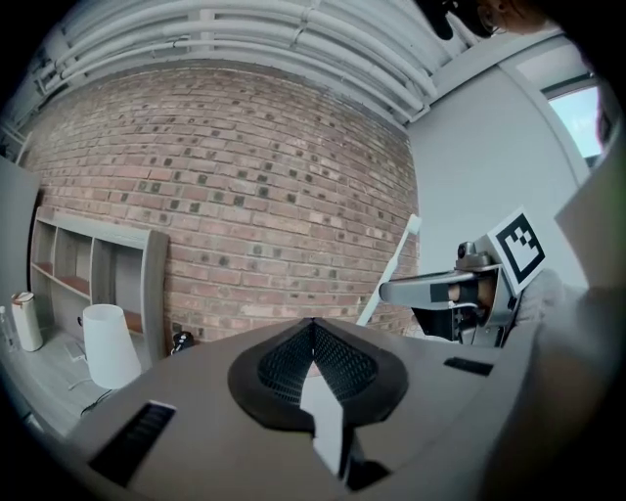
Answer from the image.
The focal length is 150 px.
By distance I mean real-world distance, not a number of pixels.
Operator: Straight-line distance, point x=220, y=335 to point x=261, y=201? No need to be exact.
Robot: 0.55 metres
Operator: Give the pixel coordinates of a toothbrush.
Robot: x=389, y=269
